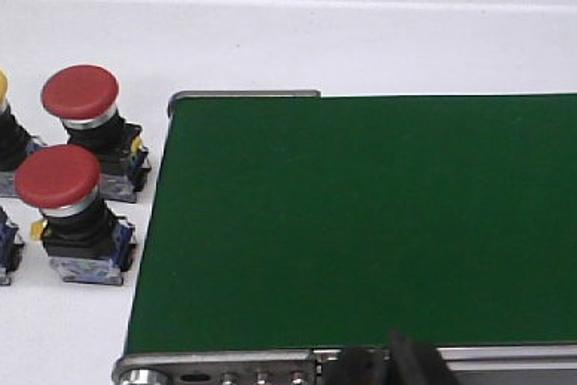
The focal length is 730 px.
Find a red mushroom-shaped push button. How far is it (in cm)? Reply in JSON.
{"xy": [57, 177], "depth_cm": 34.2}
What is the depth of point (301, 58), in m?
0.511
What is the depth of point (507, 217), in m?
0.340
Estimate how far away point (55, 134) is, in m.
0.462
